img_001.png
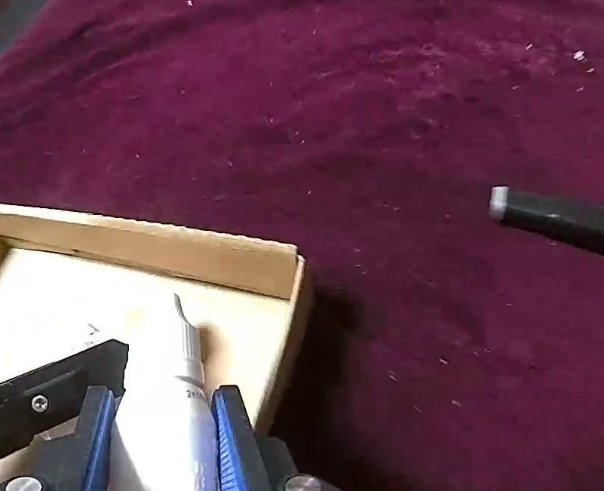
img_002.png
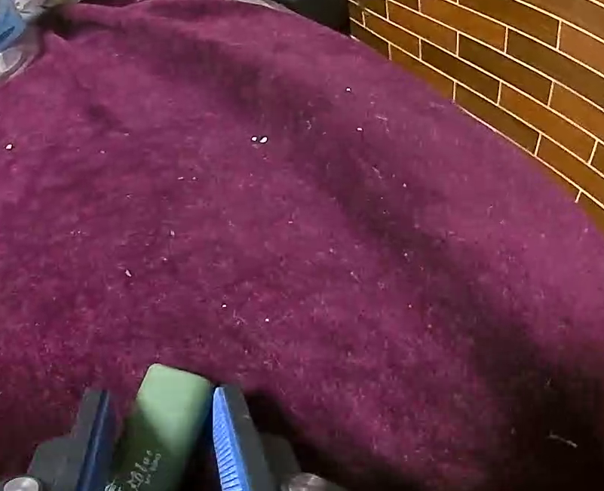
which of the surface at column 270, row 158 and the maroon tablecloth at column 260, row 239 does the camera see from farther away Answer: the surface at column 270, row 158
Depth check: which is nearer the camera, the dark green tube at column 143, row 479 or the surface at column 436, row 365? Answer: the dark green tube at column 143, row 479
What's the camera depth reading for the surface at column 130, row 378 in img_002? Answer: about 12.7 centimeters
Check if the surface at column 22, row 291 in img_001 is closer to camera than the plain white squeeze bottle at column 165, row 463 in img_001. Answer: no
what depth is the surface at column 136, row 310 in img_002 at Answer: about 14.3 centimeters
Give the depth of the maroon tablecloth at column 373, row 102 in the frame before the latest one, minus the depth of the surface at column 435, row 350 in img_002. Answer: 11.5 centimeters
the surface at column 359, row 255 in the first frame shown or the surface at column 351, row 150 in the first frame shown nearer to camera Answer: the surface at column 359, row 255 in the first frame shown
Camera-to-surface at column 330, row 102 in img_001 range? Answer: about 24.7 centimeters
